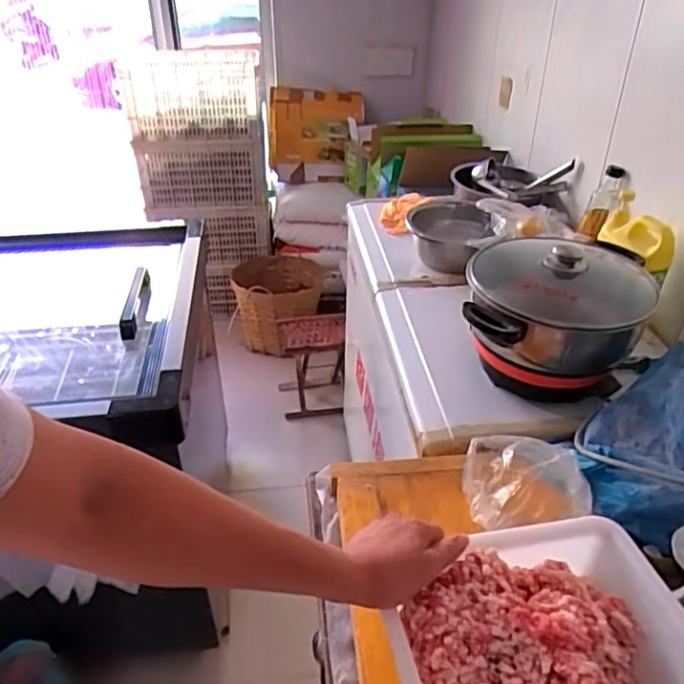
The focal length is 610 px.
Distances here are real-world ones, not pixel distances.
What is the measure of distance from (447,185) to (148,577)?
1.52 meters

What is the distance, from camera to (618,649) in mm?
602

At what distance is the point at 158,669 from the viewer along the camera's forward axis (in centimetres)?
151.6

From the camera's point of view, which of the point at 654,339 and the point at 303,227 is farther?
the point at 303,227

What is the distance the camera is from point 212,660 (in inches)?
60.28

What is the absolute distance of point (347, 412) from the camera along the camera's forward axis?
2.22 metres

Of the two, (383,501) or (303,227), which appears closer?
(383,501)

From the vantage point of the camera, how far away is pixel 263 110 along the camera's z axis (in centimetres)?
237.7

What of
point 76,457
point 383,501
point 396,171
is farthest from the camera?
point 396,171

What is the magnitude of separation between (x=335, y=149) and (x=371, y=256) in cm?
99.0

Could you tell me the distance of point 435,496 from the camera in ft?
2.81

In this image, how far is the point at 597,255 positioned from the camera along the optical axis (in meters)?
1.10

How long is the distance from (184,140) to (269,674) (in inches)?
67.51

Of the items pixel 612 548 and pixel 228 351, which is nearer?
pixel 612 548

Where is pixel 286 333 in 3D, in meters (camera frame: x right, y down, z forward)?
(-0.195, -0.028, 2.131)

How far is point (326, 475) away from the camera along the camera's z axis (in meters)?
0.91

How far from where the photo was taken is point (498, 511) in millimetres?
785

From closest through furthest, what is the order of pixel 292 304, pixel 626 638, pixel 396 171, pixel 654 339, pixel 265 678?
pixel 626 638
pixel 654 339
pixel 265 678
pixel 396 171
pixel 292 304

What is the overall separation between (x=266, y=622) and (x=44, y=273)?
3.610ft

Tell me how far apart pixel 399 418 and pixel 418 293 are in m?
0.88

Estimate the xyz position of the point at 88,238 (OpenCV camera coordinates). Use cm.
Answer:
(-62.8, -25.7, 150.9)

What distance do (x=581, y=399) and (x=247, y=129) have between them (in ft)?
5.18

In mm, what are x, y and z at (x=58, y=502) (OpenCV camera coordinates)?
(-187, 105, 401)
